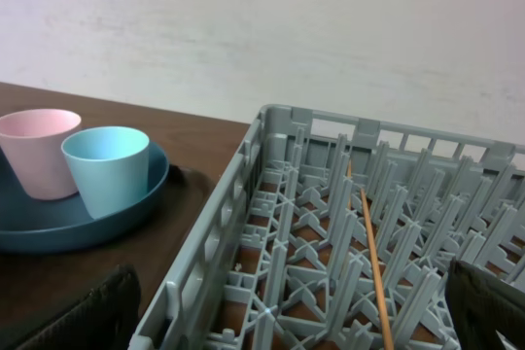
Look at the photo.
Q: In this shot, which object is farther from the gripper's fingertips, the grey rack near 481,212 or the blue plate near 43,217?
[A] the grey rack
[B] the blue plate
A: [A]
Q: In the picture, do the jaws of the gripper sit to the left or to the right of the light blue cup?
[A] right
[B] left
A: [A]
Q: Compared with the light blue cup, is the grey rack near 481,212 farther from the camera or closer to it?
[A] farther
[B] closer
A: [A]
